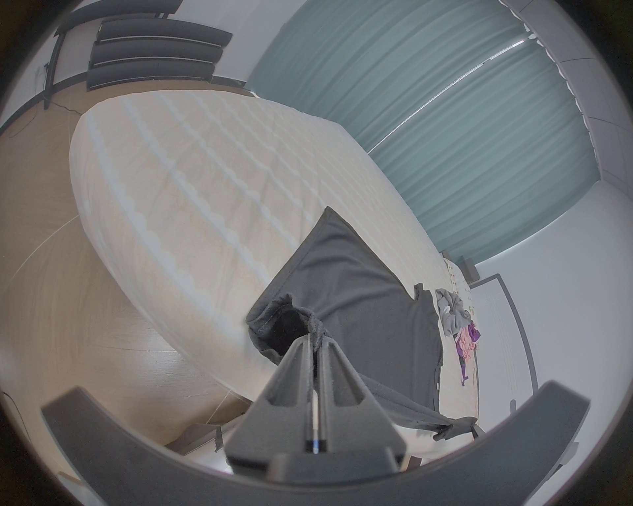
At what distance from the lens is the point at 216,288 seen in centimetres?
16.4

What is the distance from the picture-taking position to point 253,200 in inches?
9.67

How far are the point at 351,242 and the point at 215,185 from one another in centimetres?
27.8

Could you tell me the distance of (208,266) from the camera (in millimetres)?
168

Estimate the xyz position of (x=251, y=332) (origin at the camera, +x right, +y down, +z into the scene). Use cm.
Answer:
(-6.7, 8.2, 16.1)

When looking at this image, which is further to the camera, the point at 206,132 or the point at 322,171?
the point at 322,171

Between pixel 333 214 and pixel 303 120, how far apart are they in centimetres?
55.3

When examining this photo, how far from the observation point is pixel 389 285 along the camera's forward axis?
0.397m

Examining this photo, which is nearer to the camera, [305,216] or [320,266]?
[320,266]

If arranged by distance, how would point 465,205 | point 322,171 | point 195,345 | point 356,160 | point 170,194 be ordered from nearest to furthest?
point 195,345 → point 170,194 → point 322,171 → point 356,160 → point 465,205

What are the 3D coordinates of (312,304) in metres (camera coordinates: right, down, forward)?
(-0.005, 0.072, 0.233)

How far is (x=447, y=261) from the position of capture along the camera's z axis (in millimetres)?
1395

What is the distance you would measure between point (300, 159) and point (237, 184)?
23.3cm

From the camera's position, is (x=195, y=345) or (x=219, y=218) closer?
(x=195, y=345)

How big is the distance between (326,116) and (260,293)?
1.820 meters

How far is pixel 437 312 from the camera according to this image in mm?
610

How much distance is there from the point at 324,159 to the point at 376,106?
1.273 m

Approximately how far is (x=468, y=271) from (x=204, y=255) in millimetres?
2238

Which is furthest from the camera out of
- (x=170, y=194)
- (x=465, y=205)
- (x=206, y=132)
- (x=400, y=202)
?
(x=465, y=205)

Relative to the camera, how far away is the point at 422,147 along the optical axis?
121.1cm

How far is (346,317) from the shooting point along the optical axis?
265 mm

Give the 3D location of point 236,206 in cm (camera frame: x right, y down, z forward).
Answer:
(-11.1, -6.7, 22.3)

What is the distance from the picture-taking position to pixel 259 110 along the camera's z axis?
409mm
